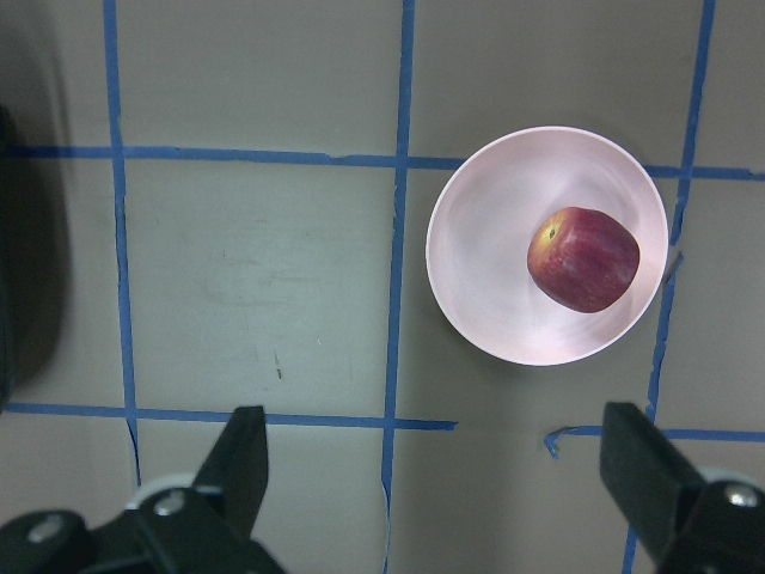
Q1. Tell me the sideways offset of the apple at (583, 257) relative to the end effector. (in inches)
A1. right: 5 in

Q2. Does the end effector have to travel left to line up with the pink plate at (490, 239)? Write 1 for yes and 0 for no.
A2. 0

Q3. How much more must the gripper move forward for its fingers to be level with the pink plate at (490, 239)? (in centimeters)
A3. 33 cm

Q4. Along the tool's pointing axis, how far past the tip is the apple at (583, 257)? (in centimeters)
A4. 25 cm

